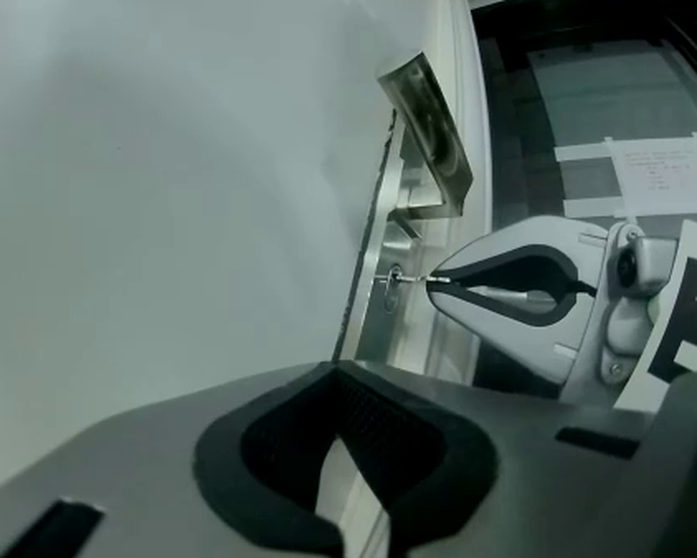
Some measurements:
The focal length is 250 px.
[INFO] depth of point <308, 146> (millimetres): 131
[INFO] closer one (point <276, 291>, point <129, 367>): point <129, 367>
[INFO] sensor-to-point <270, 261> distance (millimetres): 120
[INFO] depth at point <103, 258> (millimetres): 64
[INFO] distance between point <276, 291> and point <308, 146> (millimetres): 85
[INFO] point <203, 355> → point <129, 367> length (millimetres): 30
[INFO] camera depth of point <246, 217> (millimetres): 107
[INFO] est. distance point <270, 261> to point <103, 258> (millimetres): 72
